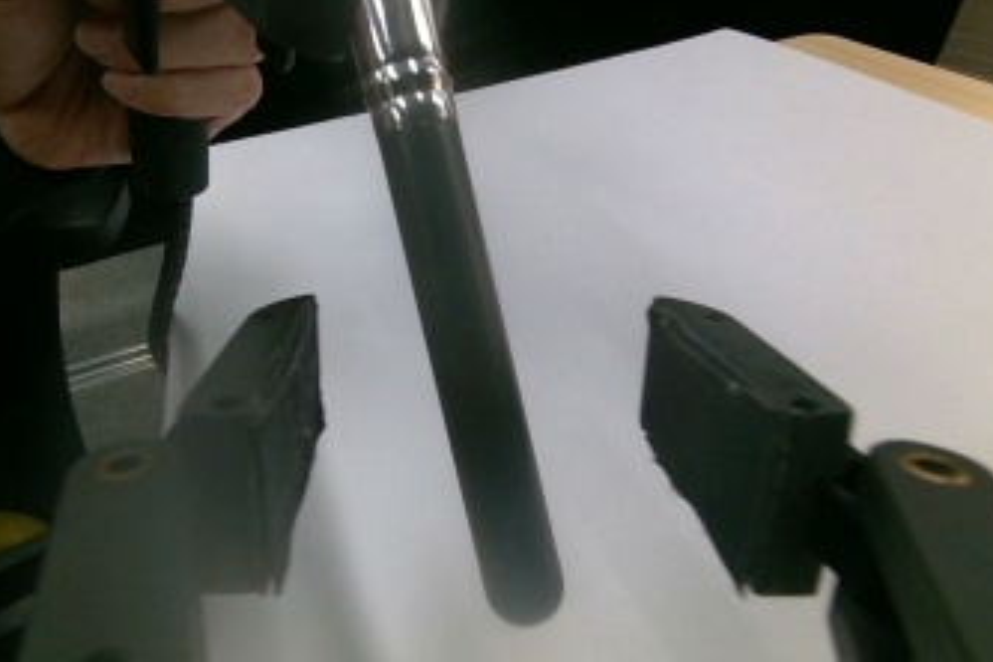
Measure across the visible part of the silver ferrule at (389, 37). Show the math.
True size ~ 1.2 cm
Edge pixels: (352, 47), (433, 27)
Size in pixels = sqrt((433 - 352)**2 + (47 - 27)**2) = 83 px
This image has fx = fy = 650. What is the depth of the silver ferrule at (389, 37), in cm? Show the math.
Depth = focal length * true size / size in pixels = 650 * 1.2 / 83 = 9.4 cm
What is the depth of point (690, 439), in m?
0.087
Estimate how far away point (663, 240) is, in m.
0.345
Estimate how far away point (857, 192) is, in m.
0.355
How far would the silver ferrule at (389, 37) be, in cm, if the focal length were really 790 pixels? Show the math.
Depth = focal length * true size / size in pixels = 790 * 1.2 / 83 = 11.4 cm
